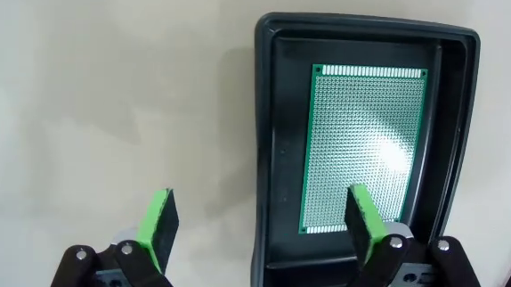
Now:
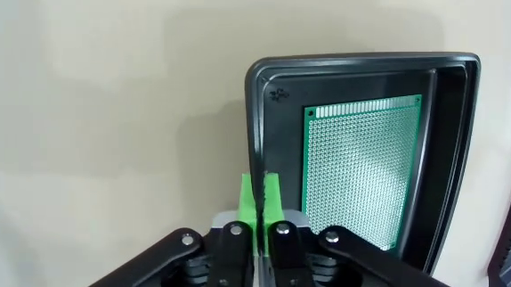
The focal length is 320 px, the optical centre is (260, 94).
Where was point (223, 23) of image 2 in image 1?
out of view
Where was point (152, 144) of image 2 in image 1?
[169, 77]
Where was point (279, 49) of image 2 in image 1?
[295, 3]
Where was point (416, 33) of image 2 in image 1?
[439, 7]
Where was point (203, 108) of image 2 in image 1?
[219, 49]
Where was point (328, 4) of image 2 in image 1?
out of view
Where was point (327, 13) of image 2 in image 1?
out of view
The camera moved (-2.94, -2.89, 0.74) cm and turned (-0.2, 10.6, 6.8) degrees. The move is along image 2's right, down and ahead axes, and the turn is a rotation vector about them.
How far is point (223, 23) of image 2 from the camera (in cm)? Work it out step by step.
Same point in image 1: out of view, so can't triangulate
Depth: about 16.0 cm
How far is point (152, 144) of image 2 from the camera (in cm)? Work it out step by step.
Same point in image 1: (169, 77)
Lens distortion: too large to triangulate
Depth: about 16.2 cm
